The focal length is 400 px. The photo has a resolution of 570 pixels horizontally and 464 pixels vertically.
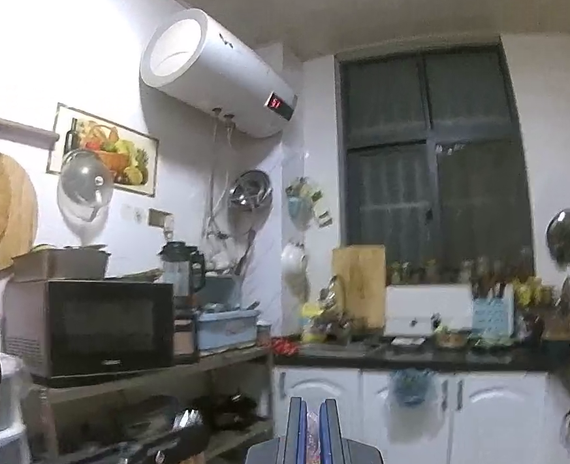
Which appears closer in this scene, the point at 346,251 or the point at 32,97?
the point at 32,97

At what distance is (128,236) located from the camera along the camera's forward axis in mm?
1638

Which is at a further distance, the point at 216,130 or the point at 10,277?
the point at 216,130

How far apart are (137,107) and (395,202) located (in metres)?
1.594

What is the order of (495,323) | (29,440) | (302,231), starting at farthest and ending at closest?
(302,231) → (495,323) → (29,440)

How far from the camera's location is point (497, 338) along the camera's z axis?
1.799 m

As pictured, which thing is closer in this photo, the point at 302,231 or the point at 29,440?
the point at 29,440

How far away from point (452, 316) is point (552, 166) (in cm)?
104.0

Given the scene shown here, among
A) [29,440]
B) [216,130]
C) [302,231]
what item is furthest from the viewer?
[302,231]

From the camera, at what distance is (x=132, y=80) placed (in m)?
1.693

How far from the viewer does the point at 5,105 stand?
1.125 meters

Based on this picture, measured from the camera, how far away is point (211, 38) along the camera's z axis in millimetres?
1586

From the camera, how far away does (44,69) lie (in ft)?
4.161

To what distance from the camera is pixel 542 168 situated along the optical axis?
1.888 metres

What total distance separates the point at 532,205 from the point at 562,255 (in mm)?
315

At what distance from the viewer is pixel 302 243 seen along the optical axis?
96.85 inches

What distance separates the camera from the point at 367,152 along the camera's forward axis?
2568 millimetres

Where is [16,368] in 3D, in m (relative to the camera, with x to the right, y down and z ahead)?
(-0.675, 0.296, 0.791)

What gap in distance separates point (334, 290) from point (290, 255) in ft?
1.189

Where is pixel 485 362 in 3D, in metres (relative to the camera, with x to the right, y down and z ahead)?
(0.807, 0.498, 1.405)

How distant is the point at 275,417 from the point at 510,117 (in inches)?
85.47

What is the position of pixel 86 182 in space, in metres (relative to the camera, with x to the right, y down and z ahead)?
(-0.745, -0.214, 1.384)

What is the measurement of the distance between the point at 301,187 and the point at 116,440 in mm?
1694
